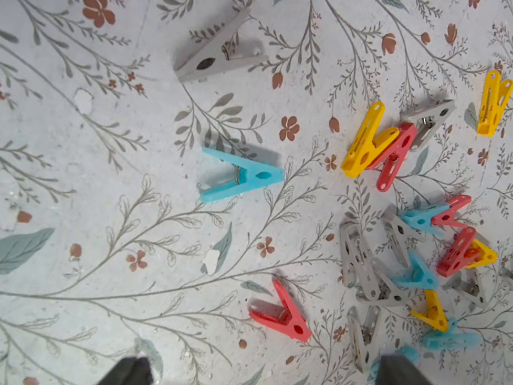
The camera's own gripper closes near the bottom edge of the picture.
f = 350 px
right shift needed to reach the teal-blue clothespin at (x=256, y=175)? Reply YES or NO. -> NO
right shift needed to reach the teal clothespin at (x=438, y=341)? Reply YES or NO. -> YES
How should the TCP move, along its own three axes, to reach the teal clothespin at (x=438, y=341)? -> right: 6.7 inches / down: 8.5 inches / forward: 7.3 inches
